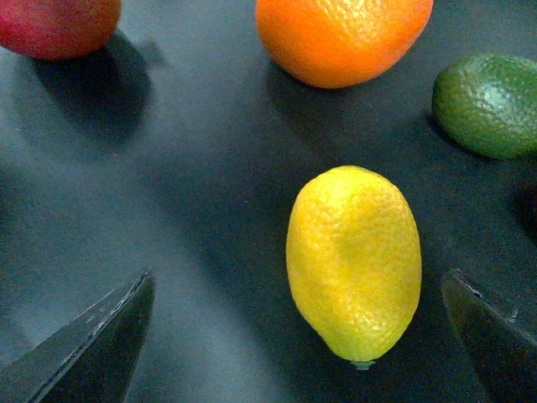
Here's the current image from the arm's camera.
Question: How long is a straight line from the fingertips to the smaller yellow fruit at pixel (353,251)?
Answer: approx 37 millimetres

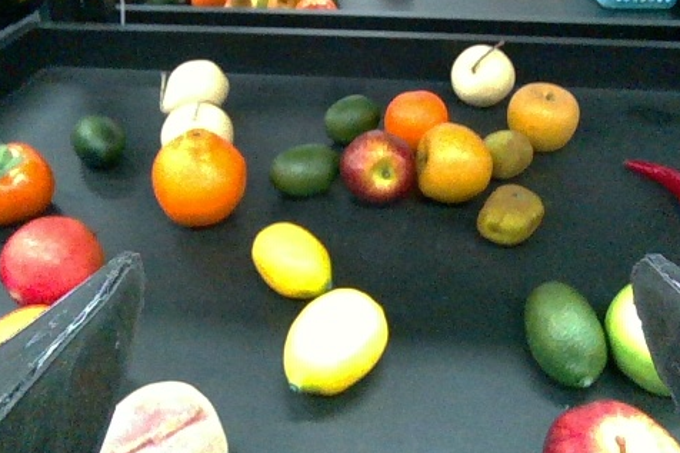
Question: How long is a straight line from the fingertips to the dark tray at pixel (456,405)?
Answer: approx 390 millimetres

